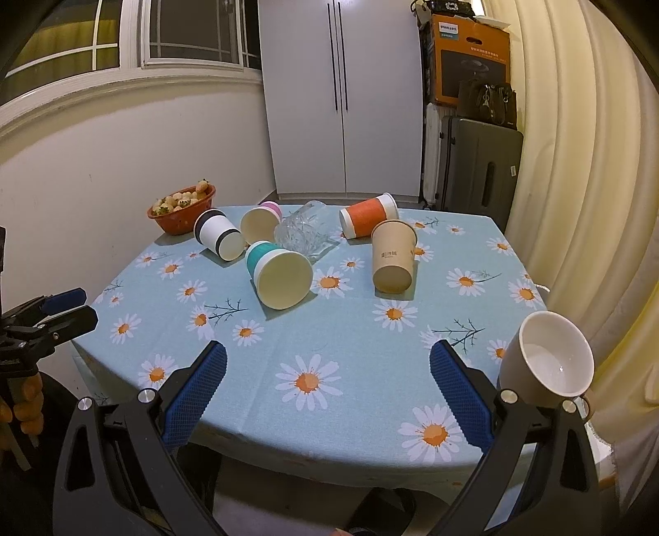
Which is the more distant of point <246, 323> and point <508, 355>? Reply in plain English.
Point <246, 323> is the more distant one.
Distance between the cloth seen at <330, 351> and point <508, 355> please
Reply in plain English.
0.187 metres
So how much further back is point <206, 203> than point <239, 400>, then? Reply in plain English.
Roughly 0.311 metres.
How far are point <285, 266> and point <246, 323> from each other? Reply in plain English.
Looks like 0.089 metres.
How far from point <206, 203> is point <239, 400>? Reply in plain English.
approx 0.469 metres
